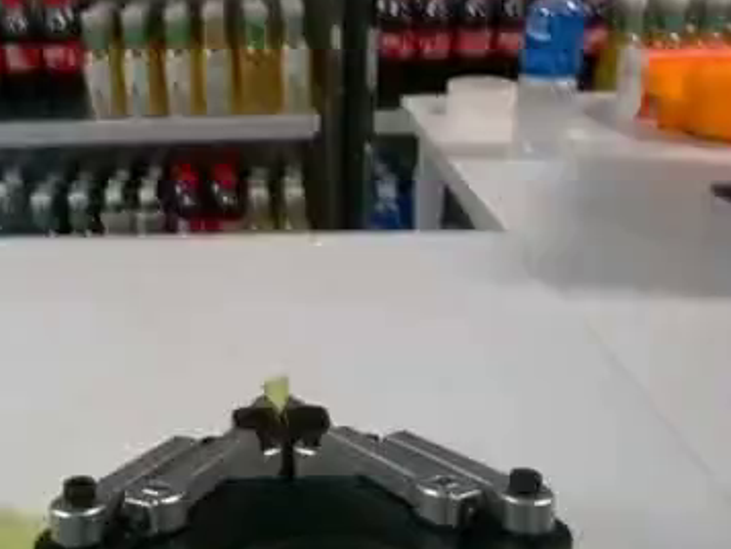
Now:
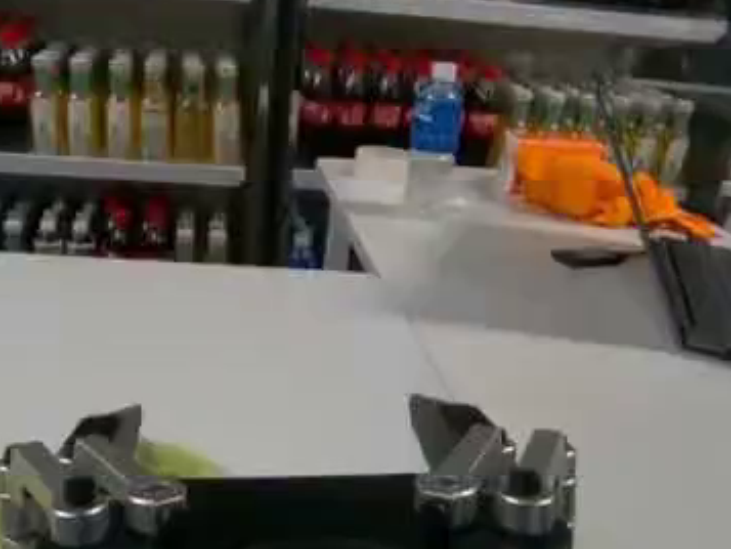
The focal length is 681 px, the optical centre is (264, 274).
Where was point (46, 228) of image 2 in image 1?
[111, 199]
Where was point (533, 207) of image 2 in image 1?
[667, 133]
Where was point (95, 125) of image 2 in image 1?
[153, 84]
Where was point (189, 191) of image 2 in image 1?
[259, 146]
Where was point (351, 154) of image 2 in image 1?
[441, 89]
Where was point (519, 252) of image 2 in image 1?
[668, 190]
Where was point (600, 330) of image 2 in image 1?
out of view
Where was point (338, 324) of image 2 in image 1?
[468, 300]
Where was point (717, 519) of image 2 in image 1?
out of view
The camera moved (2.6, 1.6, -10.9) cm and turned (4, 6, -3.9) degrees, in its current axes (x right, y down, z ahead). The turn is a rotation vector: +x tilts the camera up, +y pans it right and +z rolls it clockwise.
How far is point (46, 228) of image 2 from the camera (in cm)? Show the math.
Match in image 1: (111, 199)
Lens distortion: small
Corrected for the turn = (111, 199) rotated by (-4, -6, 3.9) degrees = (39, 232)
Parallax in x = 39 − 46 = -7 px, too small to triangulate
Depth ≈ 141.1 cm
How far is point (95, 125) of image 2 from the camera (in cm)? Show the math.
Match in image 1: (153, 84)
Lens distortion: small
Corrected for the turn = (153, 84) rotated by (-4, -6, 3.9) degrees = (93, 121)
Parallax in y = 121 − 125 = -4 px, too small to triangulate
Depth ≈ 136.3 cm
